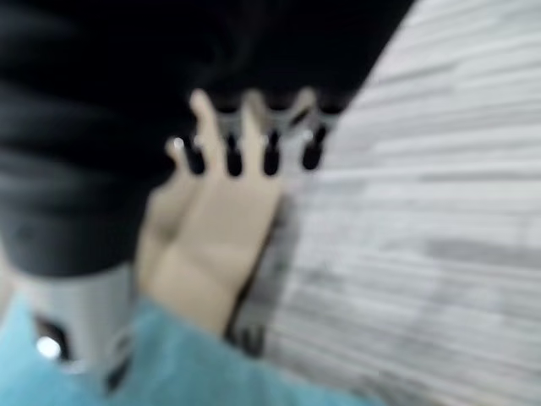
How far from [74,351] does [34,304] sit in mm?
20

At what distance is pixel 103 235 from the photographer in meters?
0.07

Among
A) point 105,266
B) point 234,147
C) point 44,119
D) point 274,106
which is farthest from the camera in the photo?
point 234,147

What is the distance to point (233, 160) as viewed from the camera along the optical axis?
0.14 m

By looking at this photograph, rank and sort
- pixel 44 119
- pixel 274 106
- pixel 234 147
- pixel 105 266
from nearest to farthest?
pixel 44 119 < pixel 105 266 < pixel 274 106 < pixel 234 147

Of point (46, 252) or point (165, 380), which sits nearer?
point (46, 252)

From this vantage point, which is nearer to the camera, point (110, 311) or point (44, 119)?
point (44, 119)

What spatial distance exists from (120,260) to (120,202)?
2.0 cm

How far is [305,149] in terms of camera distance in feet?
0.42

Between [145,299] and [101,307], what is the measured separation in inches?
4.96

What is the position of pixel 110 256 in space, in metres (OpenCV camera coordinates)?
(-0.040, 0.011, 0.072)

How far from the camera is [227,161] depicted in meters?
0.14

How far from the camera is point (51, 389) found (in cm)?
11.9

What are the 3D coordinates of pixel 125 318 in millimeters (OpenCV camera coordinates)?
(-44, 34, 89)

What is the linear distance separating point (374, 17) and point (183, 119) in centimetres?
4.9

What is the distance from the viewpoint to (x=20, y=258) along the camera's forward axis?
66 millimetres

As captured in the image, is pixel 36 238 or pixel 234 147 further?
pixel 234 147

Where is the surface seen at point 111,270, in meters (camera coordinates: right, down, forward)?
(-0.041, 0.015, 0.075)

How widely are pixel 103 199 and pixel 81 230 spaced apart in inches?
0.42

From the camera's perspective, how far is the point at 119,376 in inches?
4.51

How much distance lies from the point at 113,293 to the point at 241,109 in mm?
80

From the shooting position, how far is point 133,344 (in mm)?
134

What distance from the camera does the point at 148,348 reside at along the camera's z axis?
161 mm
